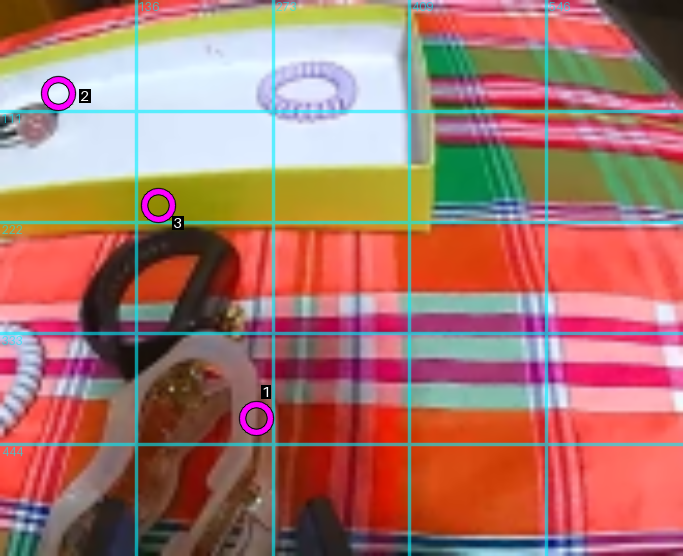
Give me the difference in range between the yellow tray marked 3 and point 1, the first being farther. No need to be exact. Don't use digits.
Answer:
Eight centimetres
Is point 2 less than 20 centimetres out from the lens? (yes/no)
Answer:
No
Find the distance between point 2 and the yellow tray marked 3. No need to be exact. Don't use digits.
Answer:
Eighteen centimetres
